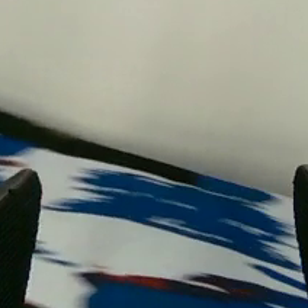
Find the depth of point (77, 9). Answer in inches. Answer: ~16.6 inches.
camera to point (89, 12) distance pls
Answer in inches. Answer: ~16.6 inches.
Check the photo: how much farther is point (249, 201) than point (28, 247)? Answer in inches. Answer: ~10.5 inches.
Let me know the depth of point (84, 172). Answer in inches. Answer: ~15.6 inches.
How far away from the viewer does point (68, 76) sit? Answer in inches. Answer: ~16.3 inches.
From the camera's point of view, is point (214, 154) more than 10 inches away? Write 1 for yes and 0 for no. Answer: 1
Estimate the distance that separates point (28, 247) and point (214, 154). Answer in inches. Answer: ~11.4 inches.
